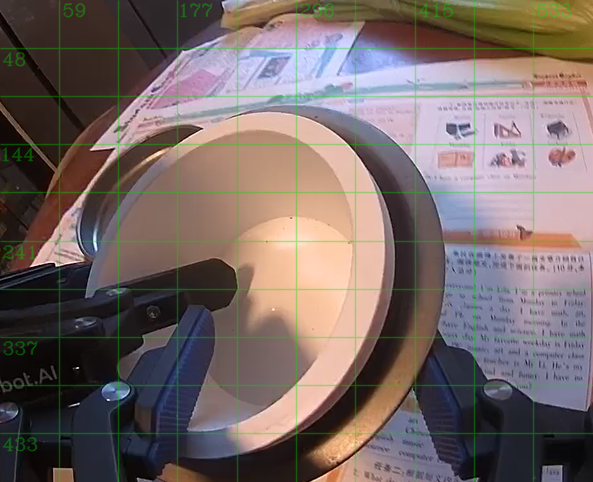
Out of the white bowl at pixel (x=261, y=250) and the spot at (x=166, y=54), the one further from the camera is the spot at (x=166, y=54).
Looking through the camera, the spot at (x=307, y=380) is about 3.4 inches away.
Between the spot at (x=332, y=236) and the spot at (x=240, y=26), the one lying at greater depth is the spot at (x=240, y=26).
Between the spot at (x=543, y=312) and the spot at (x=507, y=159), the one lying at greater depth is the spot at (x=507, y=159).
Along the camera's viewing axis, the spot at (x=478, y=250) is 7.7 inches out.
